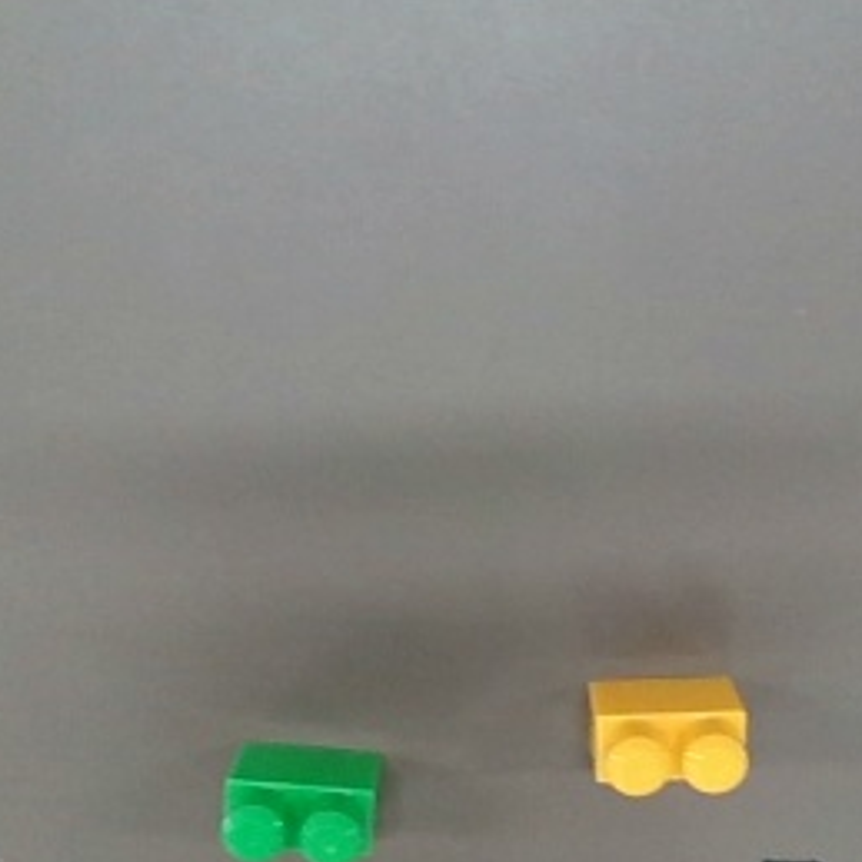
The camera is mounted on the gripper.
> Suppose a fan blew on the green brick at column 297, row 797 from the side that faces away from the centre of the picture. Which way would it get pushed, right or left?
Right
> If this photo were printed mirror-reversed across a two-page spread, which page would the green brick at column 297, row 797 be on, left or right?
Right
